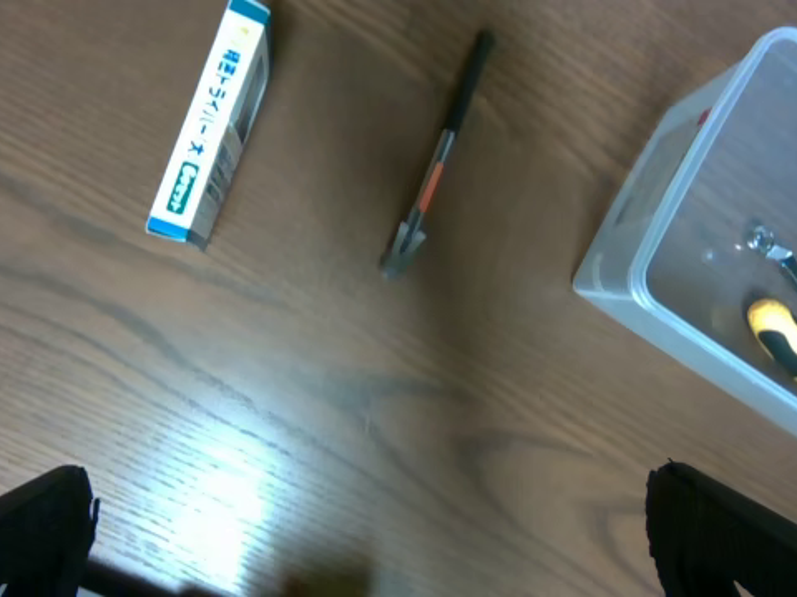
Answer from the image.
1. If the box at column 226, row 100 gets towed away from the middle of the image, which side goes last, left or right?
right
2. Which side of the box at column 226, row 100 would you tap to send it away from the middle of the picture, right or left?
right
